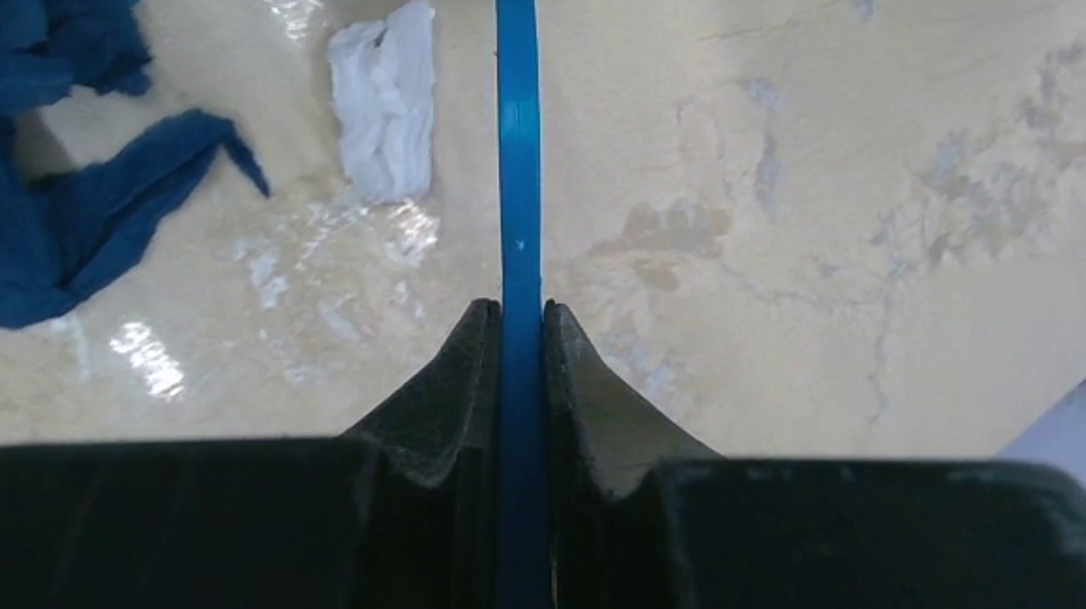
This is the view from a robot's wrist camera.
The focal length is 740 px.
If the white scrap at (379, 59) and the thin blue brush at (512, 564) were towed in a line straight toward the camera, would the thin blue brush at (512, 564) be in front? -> Yes
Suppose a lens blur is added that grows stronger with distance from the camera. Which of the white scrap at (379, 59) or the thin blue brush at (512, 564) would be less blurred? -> The thin blue brush
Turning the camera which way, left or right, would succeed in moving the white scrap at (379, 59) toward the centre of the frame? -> Left
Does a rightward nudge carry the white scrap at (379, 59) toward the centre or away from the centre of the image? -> Toward the centre
